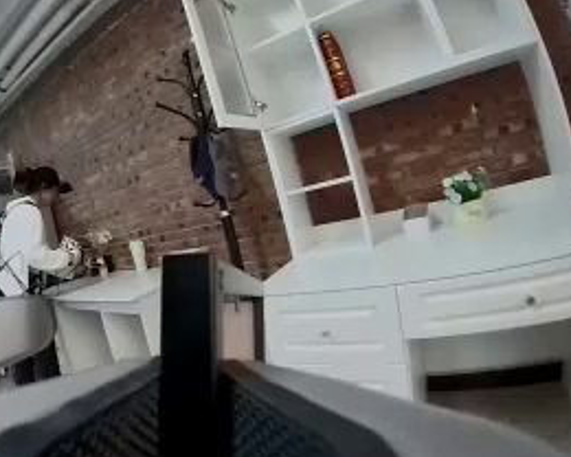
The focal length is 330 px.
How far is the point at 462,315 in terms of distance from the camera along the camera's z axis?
2.652 ft

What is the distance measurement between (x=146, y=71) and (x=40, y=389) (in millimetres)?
2141

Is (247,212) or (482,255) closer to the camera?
(482,255)

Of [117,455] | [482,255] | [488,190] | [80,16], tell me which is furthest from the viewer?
[80,16]

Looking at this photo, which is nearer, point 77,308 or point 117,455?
point 117,455

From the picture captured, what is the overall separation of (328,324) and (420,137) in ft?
2.919

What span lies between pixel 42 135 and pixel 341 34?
8.288 feet

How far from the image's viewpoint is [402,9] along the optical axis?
1.194 meters

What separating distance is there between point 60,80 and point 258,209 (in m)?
1.998

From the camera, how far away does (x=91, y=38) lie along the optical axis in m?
1.898

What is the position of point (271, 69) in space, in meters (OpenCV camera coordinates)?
(-0.040, -0.724, 1.433)

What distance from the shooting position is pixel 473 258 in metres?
0.865

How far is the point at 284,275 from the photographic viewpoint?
113.3 centimetres

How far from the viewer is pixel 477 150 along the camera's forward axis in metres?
1.312

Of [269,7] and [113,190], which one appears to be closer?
[269,7]

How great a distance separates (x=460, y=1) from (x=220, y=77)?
999mm

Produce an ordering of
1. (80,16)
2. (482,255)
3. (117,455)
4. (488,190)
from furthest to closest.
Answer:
(80,16) > (488,190) > (482,255) > (117,455)

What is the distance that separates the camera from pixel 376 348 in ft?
2.946

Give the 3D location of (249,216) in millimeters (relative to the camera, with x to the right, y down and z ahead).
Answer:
(-184, -62, 1723)

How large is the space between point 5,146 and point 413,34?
12.022 ft

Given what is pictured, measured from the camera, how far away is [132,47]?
1.787 m

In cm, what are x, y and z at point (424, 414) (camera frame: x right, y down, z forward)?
(3.5, 4.4, 7.7)

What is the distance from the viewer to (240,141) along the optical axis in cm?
166.1
